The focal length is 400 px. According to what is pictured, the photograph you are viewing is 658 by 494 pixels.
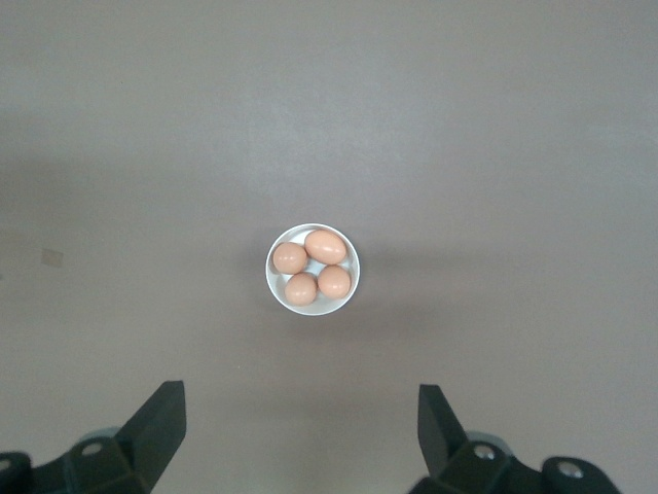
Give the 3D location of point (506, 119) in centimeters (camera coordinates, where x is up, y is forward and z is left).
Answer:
(17.0, 52.2, -23.0)

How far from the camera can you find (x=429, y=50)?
51.0cm

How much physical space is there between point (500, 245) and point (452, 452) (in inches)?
19.03

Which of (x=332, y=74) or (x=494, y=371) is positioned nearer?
(x=332, y=74)

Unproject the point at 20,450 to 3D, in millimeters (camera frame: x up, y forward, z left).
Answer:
(-307, 601, 474)

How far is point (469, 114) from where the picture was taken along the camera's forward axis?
1.710 ft

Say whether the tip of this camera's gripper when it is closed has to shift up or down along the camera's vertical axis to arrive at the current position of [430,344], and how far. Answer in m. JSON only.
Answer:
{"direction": "down", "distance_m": 0.077}

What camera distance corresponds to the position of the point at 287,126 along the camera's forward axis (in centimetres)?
52.6

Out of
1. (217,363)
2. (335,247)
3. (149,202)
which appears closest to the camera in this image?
(335,247)

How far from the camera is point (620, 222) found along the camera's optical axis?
541 millimetres

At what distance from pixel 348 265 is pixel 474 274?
0.178 m

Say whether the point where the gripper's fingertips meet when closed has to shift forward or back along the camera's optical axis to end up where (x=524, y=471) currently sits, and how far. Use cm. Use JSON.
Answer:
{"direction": "back", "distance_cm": 6.0}

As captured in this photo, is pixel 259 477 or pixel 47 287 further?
pixel 259 477

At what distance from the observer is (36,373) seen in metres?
0.582

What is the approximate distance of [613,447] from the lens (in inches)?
23.29

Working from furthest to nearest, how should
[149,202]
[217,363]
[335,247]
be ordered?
[217,363] > [149,202] > [335,247]

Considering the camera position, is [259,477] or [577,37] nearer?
[577,37]

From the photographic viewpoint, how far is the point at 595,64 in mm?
510

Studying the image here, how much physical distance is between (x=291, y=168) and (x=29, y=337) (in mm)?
454

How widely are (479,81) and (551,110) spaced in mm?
103

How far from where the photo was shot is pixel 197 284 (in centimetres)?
56.0

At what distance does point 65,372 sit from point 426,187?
1.920 feet

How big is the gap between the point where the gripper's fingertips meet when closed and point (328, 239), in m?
0.348

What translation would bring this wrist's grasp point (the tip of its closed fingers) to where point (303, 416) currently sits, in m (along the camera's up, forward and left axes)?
(-0.189, 0.426, 0.030)

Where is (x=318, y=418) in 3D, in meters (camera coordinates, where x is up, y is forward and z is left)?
(-0.252, 0.590, 0.020)

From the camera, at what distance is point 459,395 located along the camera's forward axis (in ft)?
1.908

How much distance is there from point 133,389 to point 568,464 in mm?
622
